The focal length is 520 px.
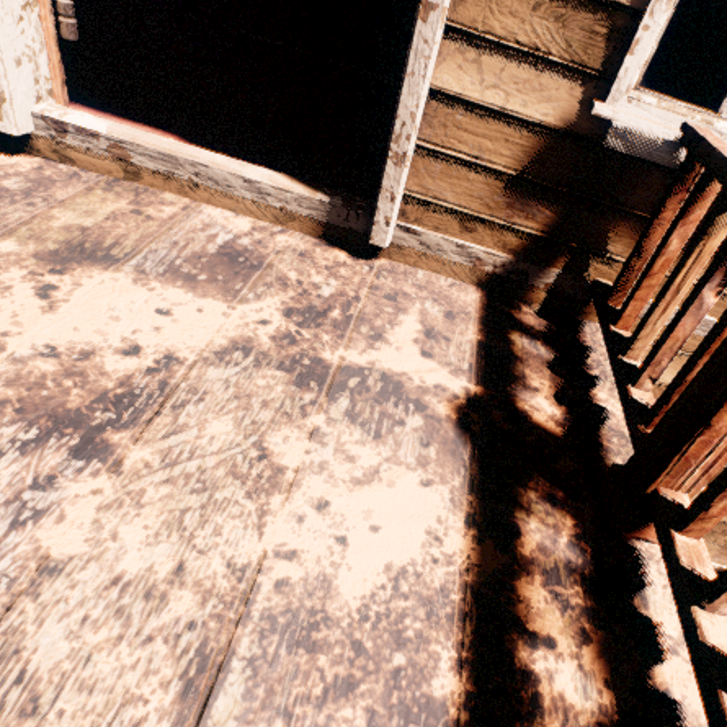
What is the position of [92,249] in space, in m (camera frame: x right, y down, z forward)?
(-1.00, -0.43, 2.10)

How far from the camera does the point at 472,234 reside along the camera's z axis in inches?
93.2

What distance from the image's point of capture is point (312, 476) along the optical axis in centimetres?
147

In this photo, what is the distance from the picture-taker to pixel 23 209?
7.31ft

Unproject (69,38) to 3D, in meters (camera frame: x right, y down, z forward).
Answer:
(-1.24, -1.39, 2.44)

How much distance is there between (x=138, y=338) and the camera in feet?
5.80

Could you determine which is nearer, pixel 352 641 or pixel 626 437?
pixel 352 641

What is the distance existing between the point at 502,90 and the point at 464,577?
1.77 m

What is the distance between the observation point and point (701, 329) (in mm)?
2374

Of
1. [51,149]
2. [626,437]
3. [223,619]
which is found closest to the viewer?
[223,619]

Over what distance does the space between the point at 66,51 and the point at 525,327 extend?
3.26 metres

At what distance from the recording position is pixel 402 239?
2.44 m

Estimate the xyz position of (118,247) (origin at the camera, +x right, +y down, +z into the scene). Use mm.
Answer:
(-926, -443, 2143)

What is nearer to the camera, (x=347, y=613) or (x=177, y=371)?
(x=347, y=613)

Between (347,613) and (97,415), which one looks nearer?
(347,613)

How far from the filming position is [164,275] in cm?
206

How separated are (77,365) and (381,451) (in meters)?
0.92

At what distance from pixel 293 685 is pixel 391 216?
1790 mm

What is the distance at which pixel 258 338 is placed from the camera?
1884 millimetres

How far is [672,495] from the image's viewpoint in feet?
4.46

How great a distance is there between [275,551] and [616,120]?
6.17ft

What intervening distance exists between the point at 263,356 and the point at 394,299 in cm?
69

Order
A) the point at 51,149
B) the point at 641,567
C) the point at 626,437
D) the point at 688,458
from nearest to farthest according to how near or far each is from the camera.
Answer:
the point at 688,458 → the point at 641,567 → the point at 626,437 → the point at 51,149
